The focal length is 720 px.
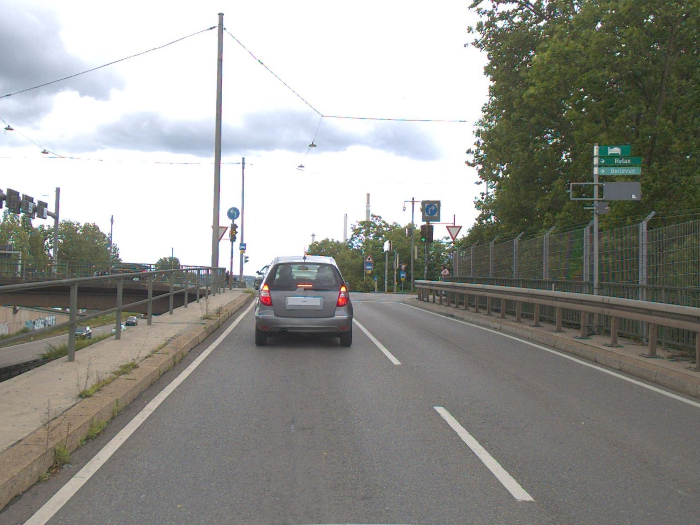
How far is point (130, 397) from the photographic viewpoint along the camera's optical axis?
732 cm

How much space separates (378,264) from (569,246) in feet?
190

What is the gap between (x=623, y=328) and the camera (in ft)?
45.2

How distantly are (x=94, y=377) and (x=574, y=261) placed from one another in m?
14.8

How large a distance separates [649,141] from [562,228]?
13.1ft

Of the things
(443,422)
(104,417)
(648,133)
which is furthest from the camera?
(648,133)

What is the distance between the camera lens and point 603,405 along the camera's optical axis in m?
7.94

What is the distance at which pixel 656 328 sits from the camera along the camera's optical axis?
12703 millimetres

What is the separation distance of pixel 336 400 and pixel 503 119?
2060 cm

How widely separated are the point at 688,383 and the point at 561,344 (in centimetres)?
435

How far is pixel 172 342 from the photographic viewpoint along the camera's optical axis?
11340 millimetres

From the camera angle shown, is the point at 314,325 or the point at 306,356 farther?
the point at 314,325

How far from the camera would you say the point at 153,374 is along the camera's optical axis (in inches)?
336

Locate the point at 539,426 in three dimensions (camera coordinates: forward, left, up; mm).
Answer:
(6924, -1785, -1479)

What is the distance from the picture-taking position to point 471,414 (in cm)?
728

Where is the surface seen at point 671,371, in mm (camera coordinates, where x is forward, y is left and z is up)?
(9628, -4203, -1356)

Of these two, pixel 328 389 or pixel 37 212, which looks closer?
pixel 328 389

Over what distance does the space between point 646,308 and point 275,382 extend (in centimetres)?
613

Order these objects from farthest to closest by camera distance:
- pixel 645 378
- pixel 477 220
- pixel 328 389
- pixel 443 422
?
pixel 477 220
pixel 645 378
pixel 328 389
pixel 443 422

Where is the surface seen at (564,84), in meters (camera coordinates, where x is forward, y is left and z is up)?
(17.40, -5.10, 4.04)

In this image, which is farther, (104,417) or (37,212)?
(37,212)

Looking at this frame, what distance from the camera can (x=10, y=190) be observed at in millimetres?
47670

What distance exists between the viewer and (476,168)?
107 feet
